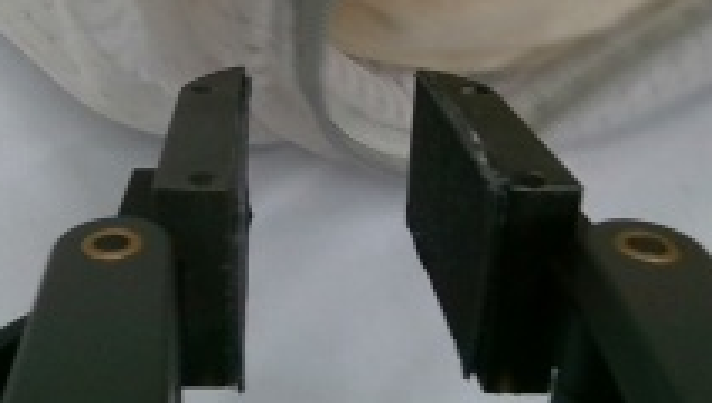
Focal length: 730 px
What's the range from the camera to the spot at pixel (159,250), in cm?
6.9 centimetres from the camera.
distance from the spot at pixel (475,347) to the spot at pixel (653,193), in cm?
The distance is about 11.7 centimetres.
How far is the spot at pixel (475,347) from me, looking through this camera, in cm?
8.8 centimetres.
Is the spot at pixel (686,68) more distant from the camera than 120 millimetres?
yes
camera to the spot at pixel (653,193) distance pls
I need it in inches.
7.4 inches.
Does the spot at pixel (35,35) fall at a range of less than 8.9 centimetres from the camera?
no
